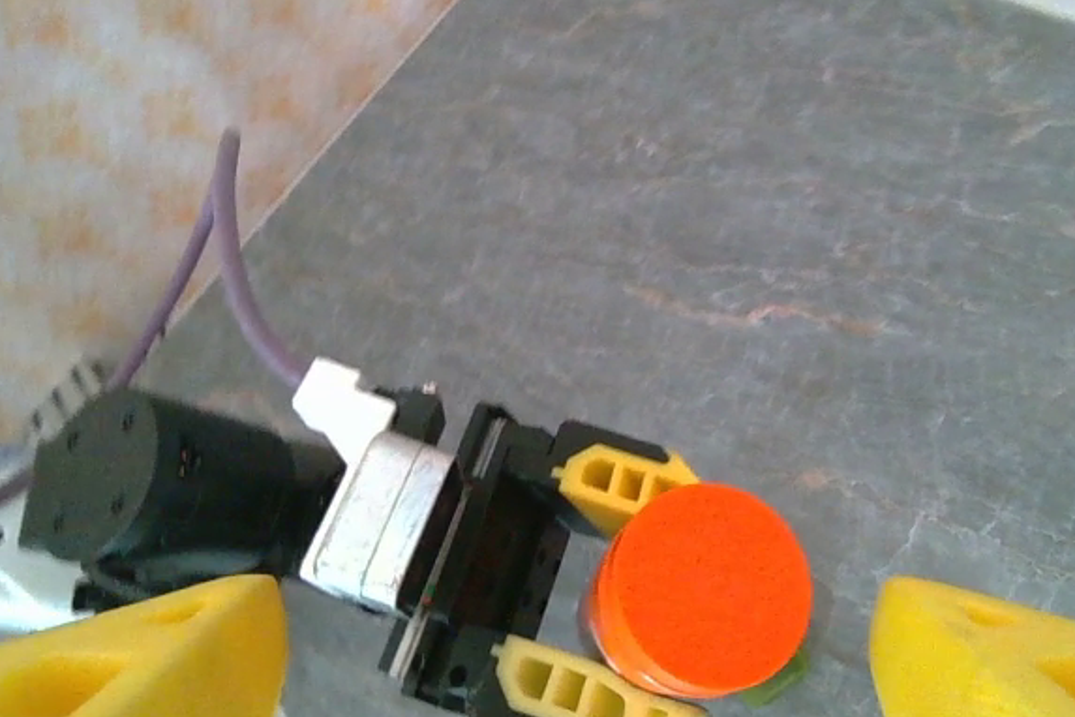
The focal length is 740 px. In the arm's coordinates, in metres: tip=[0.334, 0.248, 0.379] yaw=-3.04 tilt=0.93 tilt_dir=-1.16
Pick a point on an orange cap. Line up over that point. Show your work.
Orange cap: pixel (702, 590)
Going straight down, the gripper lands at: (731, 635)
Offset right in the picture ≈ -0.006 m
Offset up in the picture ≈ 0.011 m
Picture right, in the arm's axes = (cos(yaw), sin(yaw)) = (cos(-3.04), sin(-3.04)) = (-0.995, -0.101)
Picture up, in the arm's axes = (-sin(yaw), cos(yaw)) = (0.101, -0.995)
Move = offset right · picture right + offset up · picture up = -0.006 · (-0.995, -0.101) + 0.011 · (0.101, -0.995) = (0.007, -0.010) m
New position = tip + move = (0.334, 0.248) + (0.007, -0.010) = (0.341, 0.238) m
Length of the move = √(0.007² + (-0.010)²) = 0.012 m
Lined up already (within 0.02 m)? 0.012 < 0.02, so yes
